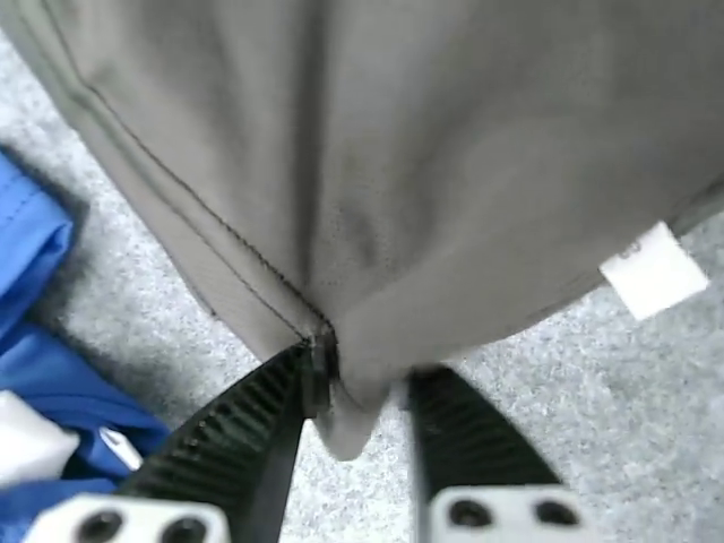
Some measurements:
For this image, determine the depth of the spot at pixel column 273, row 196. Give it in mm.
122
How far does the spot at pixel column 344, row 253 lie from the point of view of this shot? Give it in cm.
12.5
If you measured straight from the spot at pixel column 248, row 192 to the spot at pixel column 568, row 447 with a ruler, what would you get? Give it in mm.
111
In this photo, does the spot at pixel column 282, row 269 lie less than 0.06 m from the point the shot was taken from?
no
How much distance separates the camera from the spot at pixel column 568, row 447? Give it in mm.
144
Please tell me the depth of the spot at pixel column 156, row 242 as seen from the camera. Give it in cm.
13.5
